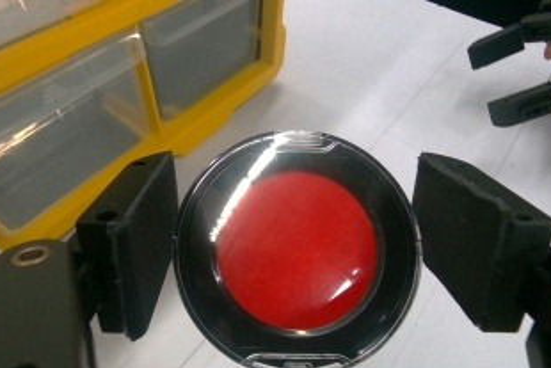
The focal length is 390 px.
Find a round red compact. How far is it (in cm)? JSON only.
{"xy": [297, 258], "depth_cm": 8.9}
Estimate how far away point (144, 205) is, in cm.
8.6
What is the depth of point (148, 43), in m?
0.22
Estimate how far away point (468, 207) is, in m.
0.09
